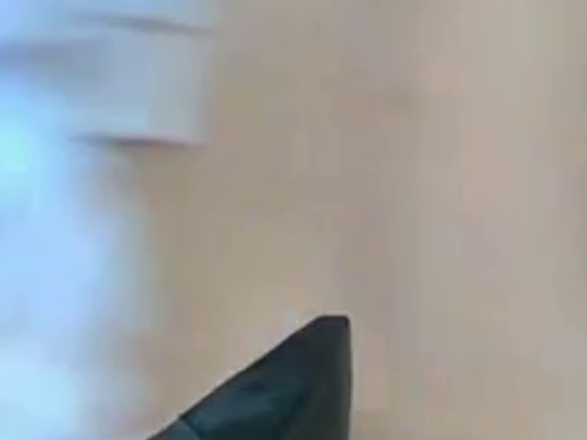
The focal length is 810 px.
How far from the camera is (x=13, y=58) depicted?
0.287 meters

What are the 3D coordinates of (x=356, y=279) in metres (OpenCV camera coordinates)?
(0.020, 0.019, 0.254)

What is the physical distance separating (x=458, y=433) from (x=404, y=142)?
0.099 metres

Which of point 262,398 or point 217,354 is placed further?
point 217,354

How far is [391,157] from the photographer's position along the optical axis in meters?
0.272

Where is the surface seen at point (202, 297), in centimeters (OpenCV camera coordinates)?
(-2.6, 2.3, 25.1)

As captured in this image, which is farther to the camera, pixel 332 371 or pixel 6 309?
pixel 6 309

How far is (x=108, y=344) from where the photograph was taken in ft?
0.804

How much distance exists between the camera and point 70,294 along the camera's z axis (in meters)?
0.251

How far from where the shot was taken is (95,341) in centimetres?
24.5

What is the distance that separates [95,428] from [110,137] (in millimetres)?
93

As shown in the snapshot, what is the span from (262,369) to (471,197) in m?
0.191

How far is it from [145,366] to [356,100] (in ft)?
0.368

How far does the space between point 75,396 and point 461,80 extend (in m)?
0.162

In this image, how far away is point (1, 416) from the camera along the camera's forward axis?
23.7cm

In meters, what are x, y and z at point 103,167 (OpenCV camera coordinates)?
(-0.059, -0.016, 0.269)

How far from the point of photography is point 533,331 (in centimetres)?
24.6

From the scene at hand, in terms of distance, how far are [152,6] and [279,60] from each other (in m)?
0.049

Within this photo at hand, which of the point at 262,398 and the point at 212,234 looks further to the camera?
the point at 212,234

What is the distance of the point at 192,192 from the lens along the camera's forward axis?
0.266 meters

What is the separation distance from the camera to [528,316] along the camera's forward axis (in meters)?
0.248
